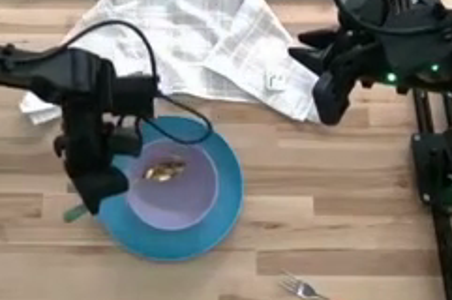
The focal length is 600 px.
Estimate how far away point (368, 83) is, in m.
0.673
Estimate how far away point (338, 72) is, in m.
0.633
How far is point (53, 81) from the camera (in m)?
0.745
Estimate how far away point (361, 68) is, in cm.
65.7
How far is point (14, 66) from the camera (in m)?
0.729
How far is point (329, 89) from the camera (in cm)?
62.1
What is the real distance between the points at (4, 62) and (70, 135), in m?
0.160
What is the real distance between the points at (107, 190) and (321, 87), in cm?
33.2
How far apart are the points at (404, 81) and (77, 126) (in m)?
0.433
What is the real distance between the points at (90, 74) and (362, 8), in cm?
34.9
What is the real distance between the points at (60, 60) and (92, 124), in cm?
12.1
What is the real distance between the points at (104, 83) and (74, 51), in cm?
6.7
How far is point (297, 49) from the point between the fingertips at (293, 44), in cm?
2.5
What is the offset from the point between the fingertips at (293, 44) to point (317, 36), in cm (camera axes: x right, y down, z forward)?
2.7, -0.8, -1.4
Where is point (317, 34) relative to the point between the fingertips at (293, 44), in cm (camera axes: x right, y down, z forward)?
2.6, -1.0, -1.7
